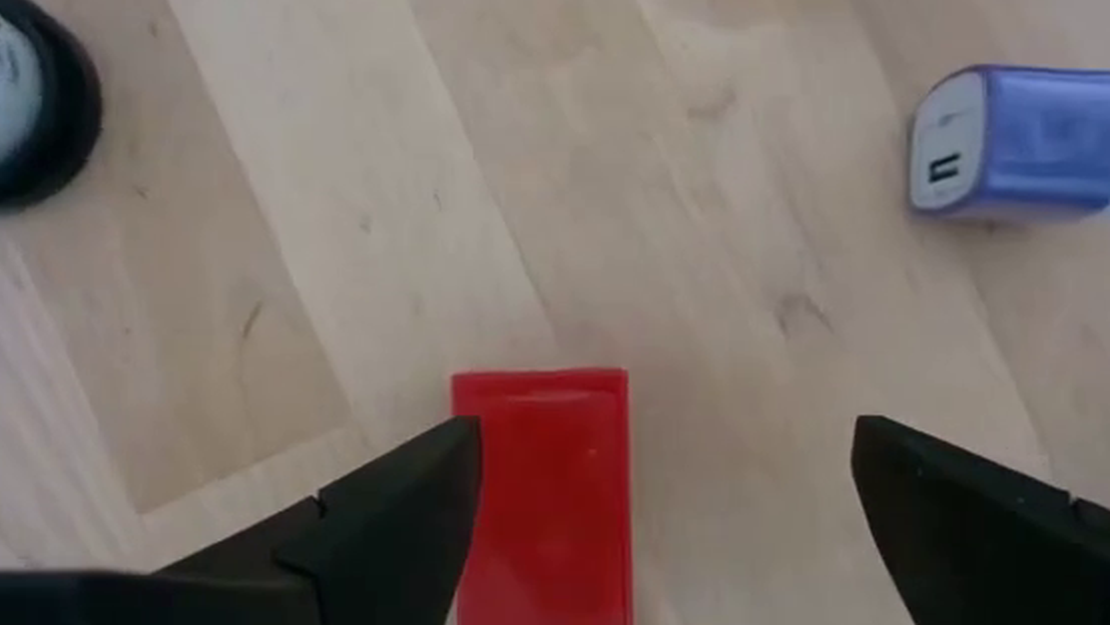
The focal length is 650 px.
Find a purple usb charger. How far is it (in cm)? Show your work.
Position in the image: (1035, 142)
Opposite edges: (1054, 68), (1054, 218)
Span in pixels = 218 - 68 = 150 px
Actual span ≈ 2.8 cm
Distance = focal length * actual span / span in pixels = 650 * 2.8 / 150 = 12.1 cm
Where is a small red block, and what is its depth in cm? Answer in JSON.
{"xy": [544, 522], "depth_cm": 12.2}
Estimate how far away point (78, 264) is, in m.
0.133
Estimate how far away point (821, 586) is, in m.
0.142
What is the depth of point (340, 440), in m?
0.135
